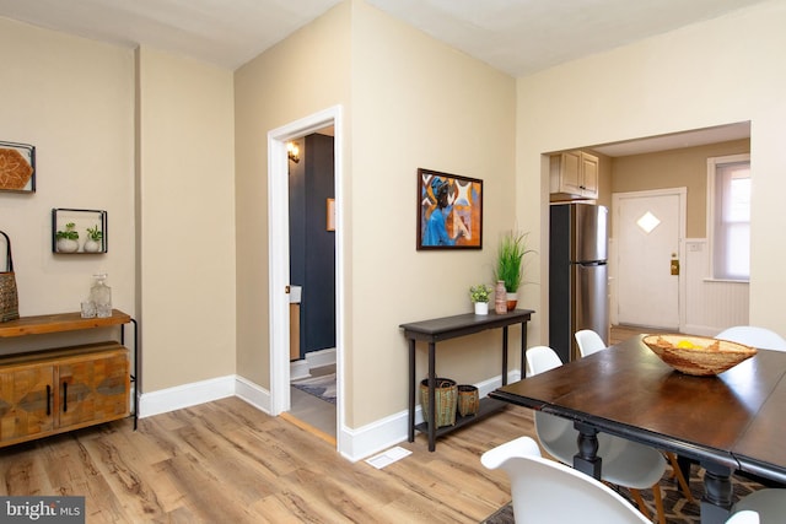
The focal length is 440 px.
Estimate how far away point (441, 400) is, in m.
2.895
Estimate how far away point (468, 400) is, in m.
3.090
